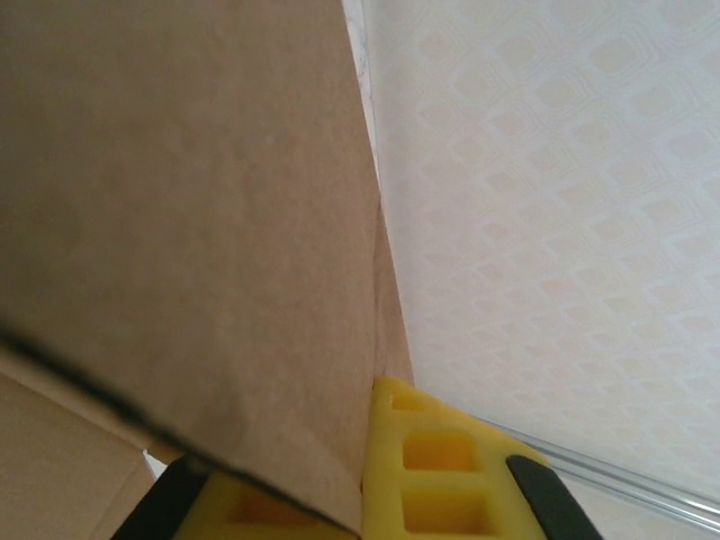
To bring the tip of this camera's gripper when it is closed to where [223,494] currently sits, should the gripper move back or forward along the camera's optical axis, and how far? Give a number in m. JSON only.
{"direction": "back", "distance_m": 0.040}

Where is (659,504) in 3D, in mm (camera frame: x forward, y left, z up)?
(655, -452, -355)

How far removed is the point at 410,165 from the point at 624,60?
21.7 cm

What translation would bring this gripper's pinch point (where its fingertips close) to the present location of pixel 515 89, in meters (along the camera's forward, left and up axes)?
(0.282, -0.135, 0.184)

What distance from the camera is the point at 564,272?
48.2 cm

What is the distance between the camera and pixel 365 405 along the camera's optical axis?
0.08 metres

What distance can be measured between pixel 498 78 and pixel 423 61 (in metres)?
0.07

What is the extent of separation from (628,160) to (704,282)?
150 millimetres

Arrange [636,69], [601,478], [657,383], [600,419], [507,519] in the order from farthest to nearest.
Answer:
1. [601,478]
2. [600,419]
3. [657,383]
4. [636,69]
5. [507,519]

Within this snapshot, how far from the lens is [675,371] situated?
19.80 inches

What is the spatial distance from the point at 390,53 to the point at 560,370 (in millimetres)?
459

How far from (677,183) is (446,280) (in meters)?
0.28

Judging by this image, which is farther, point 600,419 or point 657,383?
point 600,419

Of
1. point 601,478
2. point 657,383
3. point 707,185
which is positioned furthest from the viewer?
point 601,478

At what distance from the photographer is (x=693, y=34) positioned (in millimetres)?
299

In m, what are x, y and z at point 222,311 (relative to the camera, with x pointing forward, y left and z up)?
(0.046, 0.014, -0.005)

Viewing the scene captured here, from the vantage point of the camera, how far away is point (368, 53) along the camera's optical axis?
15.60 inches

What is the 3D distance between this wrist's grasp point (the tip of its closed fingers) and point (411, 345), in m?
0.65

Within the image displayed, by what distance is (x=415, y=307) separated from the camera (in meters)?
0.65

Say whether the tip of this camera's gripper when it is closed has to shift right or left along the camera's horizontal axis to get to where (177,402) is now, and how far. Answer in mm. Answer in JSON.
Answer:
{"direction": "left", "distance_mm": 17}

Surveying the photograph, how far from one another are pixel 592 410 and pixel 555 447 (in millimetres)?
141

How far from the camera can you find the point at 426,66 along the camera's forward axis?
0.40 meters

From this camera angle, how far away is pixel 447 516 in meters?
0.06

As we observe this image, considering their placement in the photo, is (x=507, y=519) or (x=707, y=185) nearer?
(x=507, y=519)

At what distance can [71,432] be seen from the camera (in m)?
0.21

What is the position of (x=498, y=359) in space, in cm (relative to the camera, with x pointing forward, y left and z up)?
(64.4, -20.6, -13.4)

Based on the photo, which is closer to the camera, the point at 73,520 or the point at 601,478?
the point at 73,520
